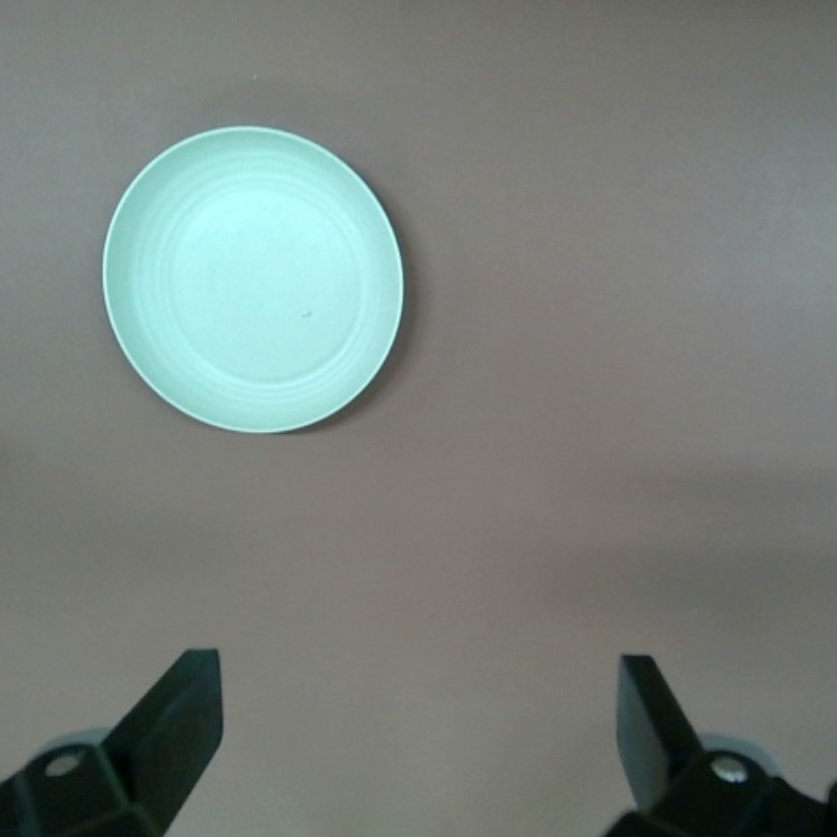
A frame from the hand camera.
In this image, is the green plate located at <253, 279> less than 20 cm from the tips of the fingers? Nope.
